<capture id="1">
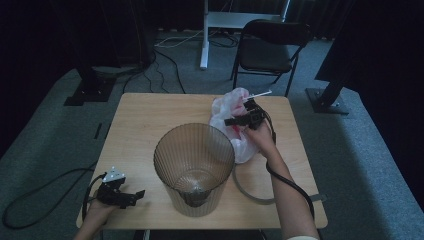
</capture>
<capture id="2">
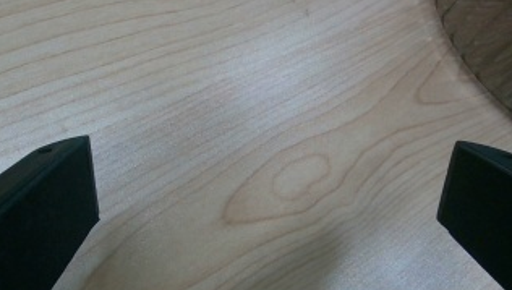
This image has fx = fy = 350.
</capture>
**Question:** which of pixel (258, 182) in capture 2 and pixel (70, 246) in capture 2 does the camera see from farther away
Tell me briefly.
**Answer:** Pixel (258, 182) in capture 2, I'd say.

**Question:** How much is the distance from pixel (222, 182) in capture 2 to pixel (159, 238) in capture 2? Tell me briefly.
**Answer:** About 27 millimetres.

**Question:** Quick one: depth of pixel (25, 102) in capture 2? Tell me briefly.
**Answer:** About 115 millimetres from the camera.

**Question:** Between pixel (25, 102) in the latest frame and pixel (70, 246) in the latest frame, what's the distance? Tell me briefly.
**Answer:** Close to 69 millimetres.

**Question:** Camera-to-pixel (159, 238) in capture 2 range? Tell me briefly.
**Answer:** 107 millimetres from the camera.

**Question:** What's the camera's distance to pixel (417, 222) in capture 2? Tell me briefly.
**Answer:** Depth: 128 millimetres.

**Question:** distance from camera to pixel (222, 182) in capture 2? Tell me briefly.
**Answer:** It's 119 millimetres away.

